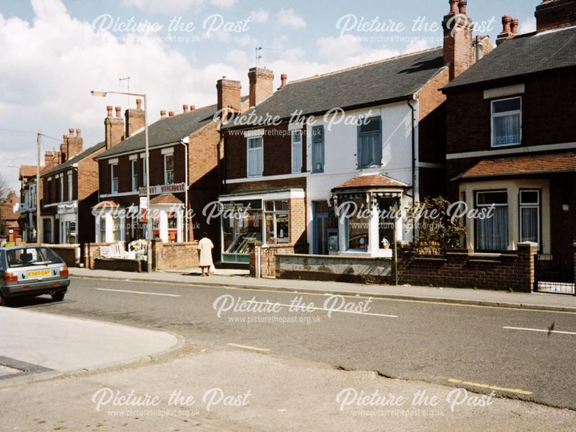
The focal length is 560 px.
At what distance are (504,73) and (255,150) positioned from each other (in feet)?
42.4

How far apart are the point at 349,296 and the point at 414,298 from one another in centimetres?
182

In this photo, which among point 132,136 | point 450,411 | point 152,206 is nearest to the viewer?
point 450,411

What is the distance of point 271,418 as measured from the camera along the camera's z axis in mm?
5658

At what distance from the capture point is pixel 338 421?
18.2ft

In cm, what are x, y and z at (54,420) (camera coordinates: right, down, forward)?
(-231, 203, 559)

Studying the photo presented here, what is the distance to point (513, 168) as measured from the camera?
1855 cm

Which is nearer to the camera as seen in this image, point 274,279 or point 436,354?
point 436,354

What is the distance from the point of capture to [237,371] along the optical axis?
296 inches

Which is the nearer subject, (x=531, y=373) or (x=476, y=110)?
(x=531, y=373)

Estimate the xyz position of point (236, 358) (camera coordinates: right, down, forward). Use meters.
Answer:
(-0.76, 2.11, 8.31)

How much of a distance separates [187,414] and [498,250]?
16.0 meters

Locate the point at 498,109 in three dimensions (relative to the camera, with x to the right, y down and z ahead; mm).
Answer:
(7488, -3785, 19844)

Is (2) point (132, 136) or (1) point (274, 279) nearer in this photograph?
(1) point (274, 279)

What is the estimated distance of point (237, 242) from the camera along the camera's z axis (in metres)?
28.2

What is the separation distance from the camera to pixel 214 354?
8661 mm

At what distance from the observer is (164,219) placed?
104 ft

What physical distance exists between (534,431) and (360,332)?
16.3ft

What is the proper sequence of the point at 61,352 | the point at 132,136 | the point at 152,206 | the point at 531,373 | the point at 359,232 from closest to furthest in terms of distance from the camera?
the point at 531,373
the point at 61,352
the point at 359,232
the point at 152,206
the point at 132,136

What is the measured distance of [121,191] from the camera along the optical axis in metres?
37.5

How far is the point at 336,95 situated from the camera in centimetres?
2584

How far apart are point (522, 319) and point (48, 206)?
1790 inches

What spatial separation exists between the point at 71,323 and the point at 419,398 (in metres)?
7.70
